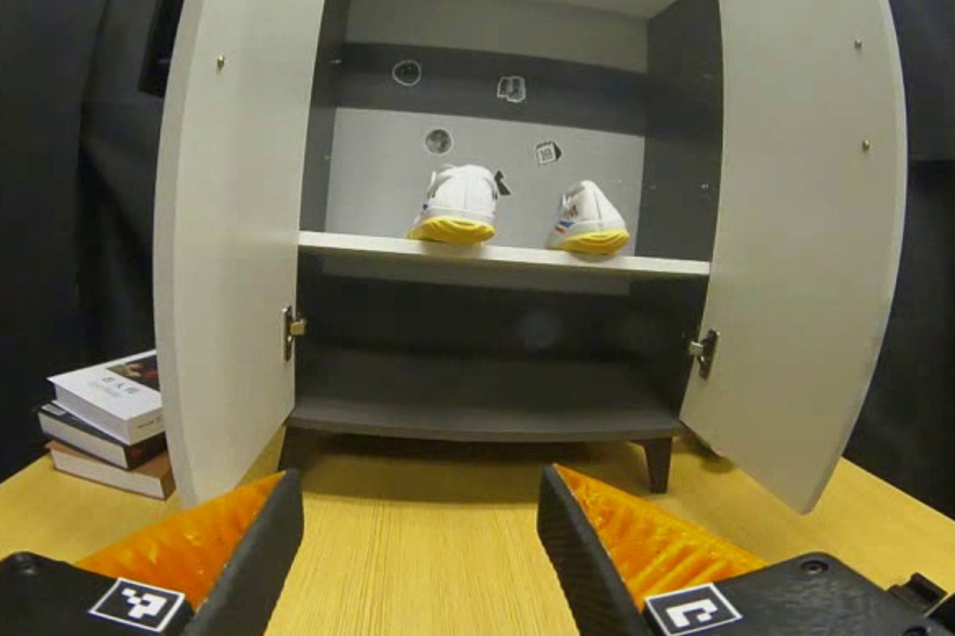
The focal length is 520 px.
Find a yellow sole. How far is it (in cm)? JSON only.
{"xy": [450, 231], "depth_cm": 44.8}
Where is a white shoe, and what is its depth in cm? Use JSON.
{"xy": [587, 231], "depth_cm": 46.9}
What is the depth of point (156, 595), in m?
0.065
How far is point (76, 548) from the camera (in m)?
0.332
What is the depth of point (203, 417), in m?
0.296
